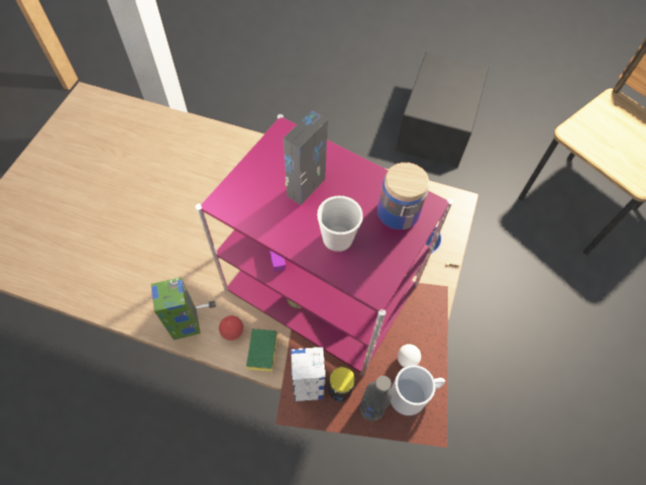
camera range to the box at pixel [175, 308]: 4 ft
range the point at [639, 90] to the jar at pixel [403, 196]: 6 ft
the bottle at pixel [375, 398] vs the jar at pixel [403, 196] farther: The bottle
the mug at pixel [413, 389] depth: 4 ft
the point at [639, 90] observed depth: 7 ft
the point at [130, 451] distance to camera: 6 ft
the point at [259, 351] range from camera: 4 ft
